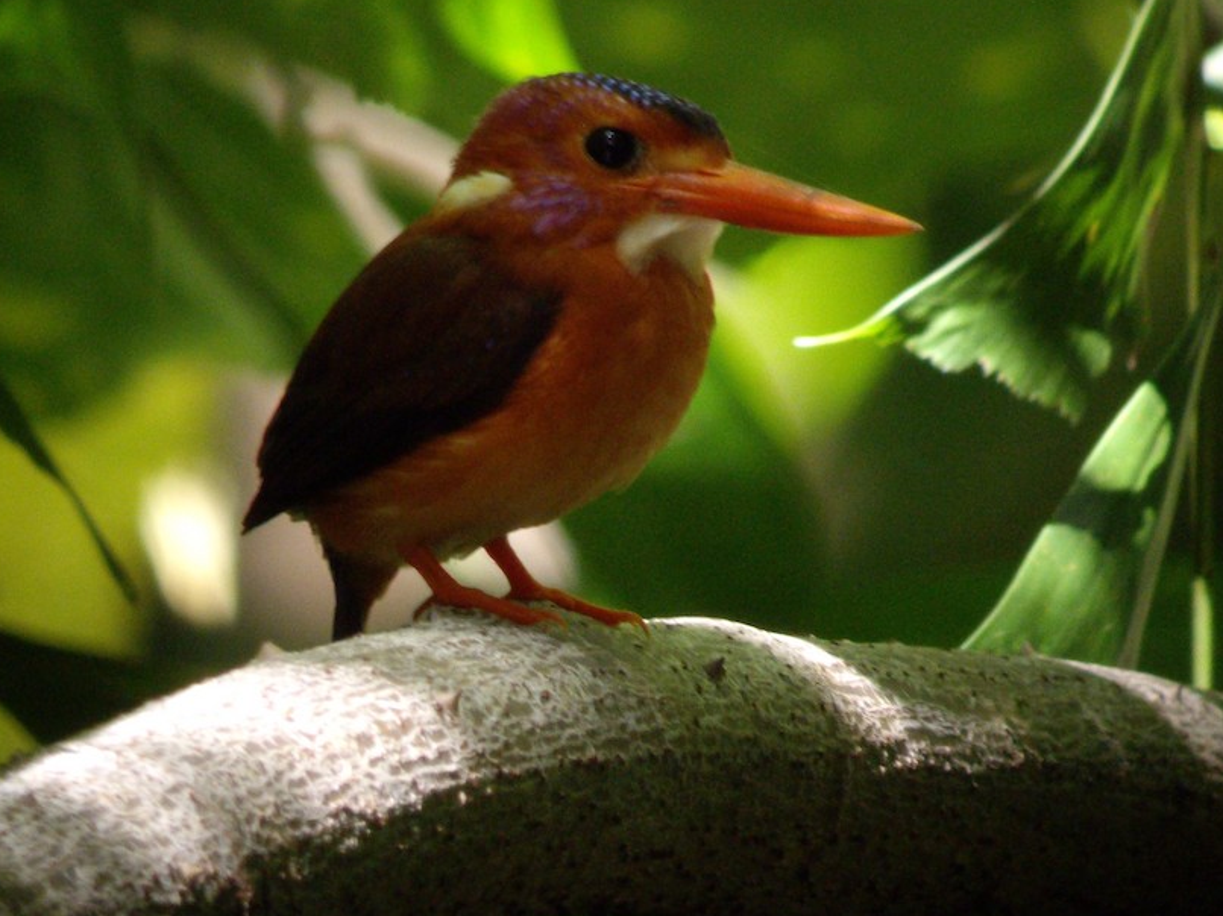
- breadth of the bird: 4.2 cm
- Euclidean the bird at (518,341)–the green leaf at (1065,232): 6.8 cm
